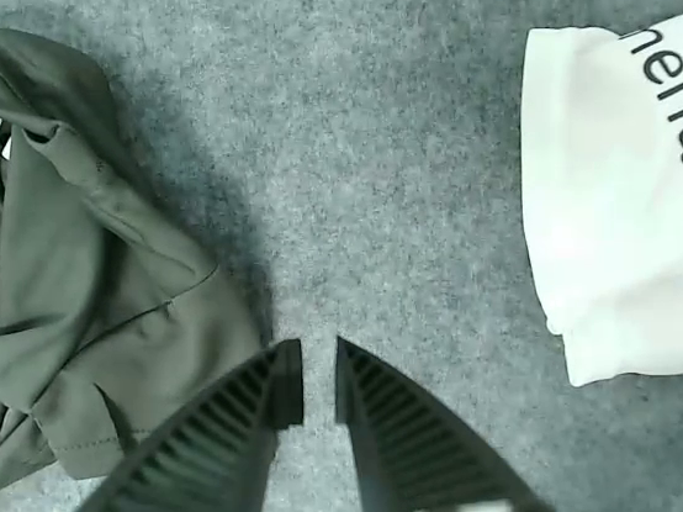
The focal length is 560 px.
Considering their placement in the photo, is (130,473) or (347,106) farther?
(347,106)

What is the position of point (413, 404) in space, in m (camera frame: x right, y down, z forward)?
(0.014, 0.029, 0.107)

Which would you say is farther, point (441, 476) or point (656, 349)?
point (656, 349)

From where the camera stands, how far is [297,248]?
0.806 ft

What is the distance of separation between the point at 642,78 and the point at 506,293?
0.098m

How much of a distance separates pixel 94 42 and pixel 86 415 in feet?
0.531

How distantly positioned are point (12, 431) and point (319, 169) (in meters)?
0.183

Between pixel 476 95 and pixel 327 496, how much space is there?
0.629 ft

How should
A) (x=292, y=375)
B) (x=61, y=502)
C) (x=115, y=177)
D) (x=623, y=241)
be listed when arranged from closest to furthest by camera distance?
(x=292, y=375), (x=115, y=177), (x=623, y=241), (x=61, y=502)

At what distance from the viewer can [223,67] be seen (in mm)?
236

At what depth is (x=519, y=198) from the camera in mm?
236

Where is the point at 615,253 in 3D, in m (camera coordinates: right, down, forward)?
(0.108, -0.001, 0.221)

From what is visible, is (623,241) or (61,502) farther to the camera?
(61,502)

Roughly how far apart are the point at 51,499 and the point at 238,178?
0.187 m

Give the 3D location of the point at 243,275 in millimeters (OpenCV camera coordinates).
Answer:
(-44, 9, 249)

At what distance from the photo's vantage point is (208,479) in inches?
3.44

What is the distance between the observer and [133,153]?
24.5 cm

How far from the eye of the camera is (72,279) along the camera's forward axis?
229 millimetres

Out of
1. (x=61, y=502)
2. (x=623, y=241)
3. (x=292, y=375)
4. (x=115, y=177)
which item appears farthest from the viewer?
(x=61, y=502)

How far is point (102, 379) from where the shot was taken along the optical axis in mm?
243

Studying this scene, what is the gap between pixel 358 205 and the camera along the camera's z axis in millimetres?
241

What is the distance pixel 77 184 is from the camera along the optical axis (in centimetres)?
19.9

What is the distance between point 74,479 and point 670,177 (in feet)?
0.913
